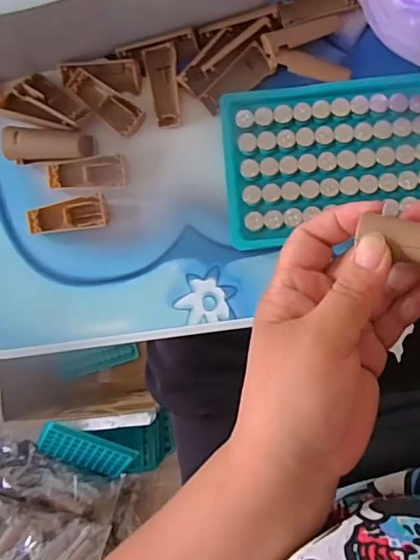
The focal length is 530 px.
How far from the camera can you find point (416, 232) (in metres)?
0.232

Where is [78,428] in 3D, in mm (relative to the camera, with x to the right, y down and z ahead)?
(-176, 203, 766)

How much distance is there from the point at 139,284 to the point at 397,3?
0.215 m

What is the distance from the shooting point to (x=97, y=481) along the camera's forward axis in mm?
775

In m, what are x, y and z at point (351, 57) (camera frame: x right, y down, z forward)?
(0.090, -0.141, 0.321)

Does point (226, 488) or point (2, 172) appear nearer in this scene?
point (226, 488)

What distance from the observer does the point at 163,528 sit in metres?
0.259

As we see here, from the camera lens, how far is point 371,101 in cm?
30.5

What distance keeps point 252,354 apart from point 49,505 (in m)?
0.610

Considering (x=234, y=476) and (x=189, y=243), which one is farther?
(x=189, y=243)

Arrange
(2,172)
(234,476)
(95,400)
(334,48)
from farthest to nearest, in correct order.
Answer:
(95,400)
(2,172)
(334,48)
(234,476)

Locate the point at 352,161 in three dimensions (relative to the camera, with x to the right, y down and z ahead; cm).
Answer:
(8.6, -7.1, 30.5)

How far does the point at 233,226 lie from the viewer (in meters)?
0.319

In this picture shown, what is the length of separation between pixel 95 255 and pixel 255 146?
0.400 ft

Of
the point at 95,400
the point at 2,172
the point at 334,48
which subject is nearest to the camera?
the point at 334,48

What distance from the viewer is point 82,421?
0.763 meters

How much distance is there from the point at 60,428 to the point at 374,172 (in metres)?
0.605

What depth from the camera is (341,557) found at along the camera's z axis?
0.705ft

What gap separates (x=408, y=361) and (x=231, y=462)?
0.321 m

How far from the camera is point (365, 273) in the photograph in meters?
0.230

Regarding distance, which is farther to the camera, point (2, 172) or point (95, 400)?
point (95, 400)

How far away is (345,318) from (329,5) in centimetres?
21.1

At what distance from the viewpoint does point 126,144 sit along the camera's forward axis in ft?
1.115
